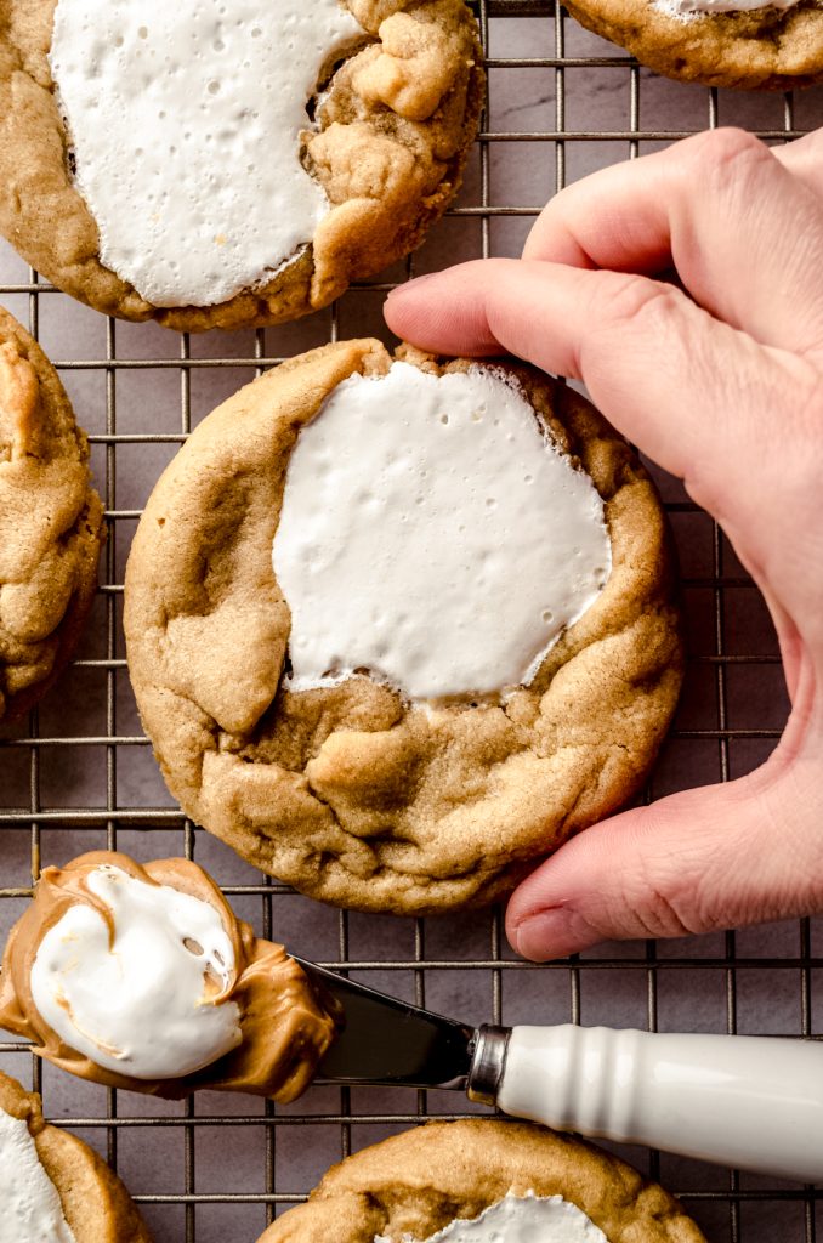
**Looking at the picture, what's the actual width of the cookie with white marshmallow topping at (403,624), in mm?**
91 mm

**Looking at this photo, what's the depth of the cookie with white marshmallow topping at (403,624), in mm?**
311 mm

